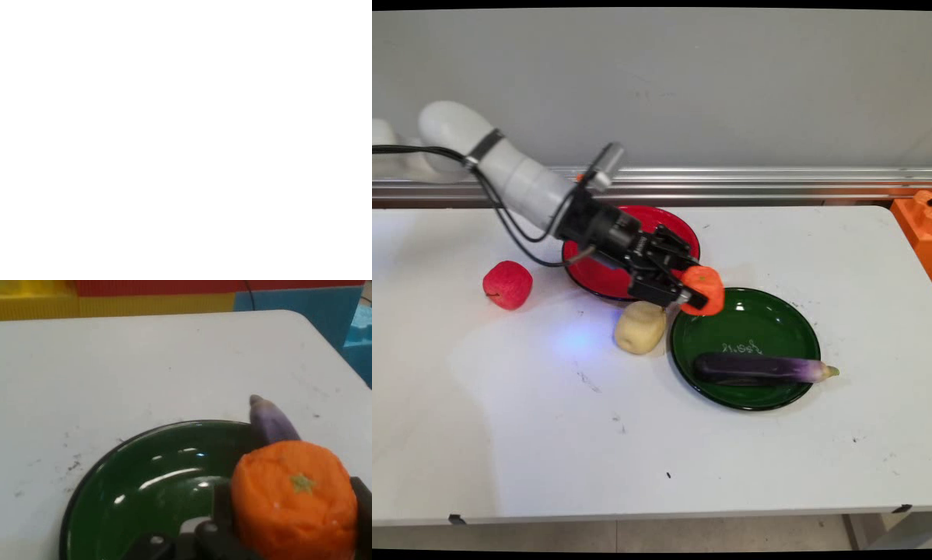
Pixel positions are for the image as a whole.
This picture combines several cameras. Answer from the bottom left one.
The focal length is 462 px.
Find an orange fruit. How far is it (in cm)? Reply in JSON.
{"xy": [295, 504], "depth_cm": 15.8}
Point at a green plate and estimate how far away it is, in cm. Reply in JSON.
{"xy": [136, 504], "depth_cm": 36.5}
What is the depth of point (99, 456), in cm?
40.8
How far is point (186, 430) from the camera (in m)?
0.39
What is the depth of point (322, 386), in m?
0.53
